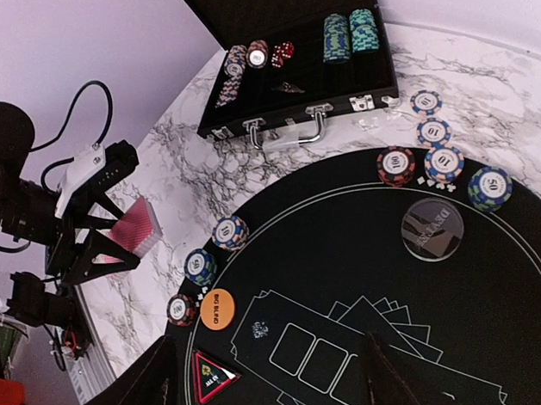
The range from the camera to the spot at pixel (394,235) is 267 mm.
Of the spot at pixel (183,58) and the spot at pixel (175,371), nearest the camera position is the spot at pixel (175,371).
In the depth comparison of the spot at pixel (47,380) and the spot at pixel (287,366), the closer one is the spot at pixel (287,366).
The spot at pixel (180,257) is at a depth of 393 mm.
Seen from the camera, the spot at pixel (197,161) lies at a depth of 465 mm.
